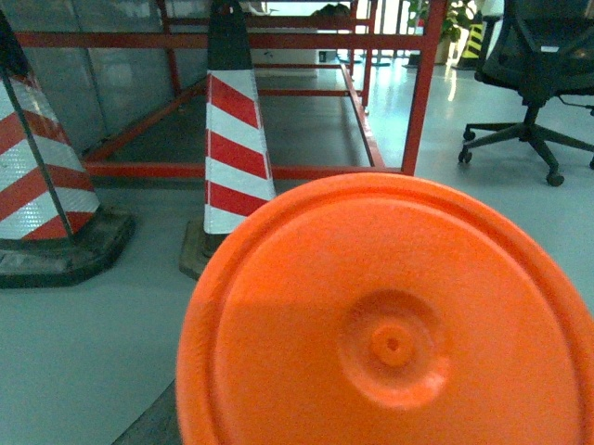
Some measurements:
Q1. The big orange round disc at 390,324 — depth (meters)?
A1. 0.086

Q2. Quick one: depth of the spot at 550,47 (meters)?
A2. 1.424

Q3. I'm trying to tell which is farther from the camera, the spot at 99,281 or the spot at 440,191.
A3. spot at 99,281

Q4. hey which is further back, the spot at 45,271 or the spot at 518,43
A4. spot at 518,43

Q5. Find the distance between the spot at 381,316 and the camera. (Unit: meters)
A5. 0.086

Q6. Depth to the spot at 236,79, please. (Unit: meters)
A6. 0.899

